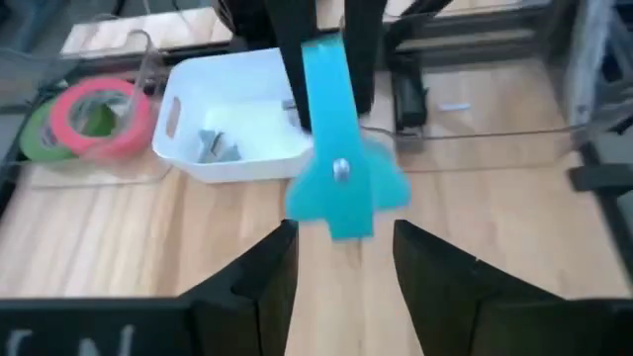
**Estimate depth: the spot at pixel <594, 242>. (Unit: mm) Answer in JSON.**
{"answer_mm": 311}

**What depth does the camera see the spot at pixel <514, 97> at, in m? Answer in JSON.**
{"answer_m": 0.392}

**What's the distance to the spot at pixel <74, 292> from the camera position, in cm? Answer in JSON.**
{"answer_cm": 36.9}

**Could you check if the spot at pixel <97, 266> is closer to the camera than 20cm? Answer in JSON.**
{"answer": false}

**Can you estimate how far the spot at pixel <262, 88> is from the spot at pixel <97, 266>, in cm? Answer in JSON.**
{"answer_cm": 29.8}

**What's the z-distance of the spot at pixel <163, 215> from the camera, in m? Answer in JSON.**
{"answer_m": 0.395}

